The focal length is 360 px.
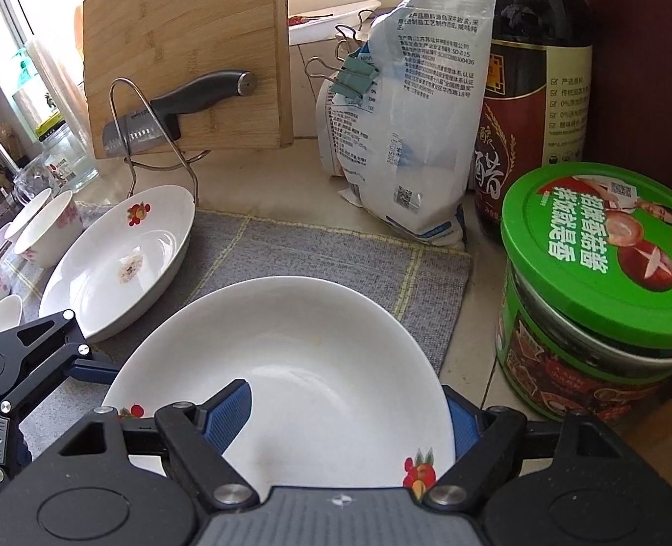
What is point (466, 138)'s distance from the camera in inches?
6.40

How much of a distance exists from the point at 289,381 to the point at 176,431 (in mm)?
92

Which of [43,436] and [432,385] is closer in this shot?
[432,385]

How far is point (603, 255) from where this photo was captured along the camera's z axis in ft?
0.320

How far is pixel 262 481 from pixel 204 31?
0.323 metres

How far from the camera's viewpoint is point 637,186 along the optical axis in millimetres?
118

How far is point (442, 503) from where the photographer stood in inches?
2.04

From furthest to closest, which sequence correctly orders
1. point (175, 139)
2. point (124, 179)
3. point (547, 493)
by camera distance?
point (124, 179)
point (175, 139)
point (547, 493)

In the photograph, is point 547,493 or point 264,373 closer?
point 547,493

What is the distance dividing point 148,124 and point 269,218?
0.575 feet

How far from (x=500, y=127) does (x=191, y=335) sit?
0.186 m

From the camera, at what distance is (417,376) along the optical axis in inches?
4.93

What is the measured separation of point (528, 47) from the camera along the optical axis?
0.385 ft

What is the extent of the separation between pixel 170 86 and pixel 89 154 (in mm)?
341

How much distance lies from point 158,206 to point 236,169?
0.092 m

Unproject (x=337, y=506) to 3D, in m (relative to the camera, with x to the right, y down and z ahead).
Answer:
(0.000, 0.038, 0.051)

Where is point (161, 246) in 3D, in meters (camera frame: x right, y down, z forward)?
(-0.152, -0.025, 0.293)

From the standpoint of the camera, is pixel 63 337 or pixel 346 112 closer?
pixel 63 337

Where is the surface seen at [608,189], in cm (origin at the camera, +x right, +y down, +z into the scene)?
(11.5, -3.8, 12.0)

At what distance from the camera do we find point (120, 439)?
7.0 cm

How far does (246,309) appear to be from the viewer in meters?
0.174

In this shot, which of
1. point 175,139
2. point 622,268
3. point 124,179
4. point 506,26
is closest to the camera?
point 622,268

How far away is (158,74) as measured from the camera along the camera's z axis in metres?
0.289
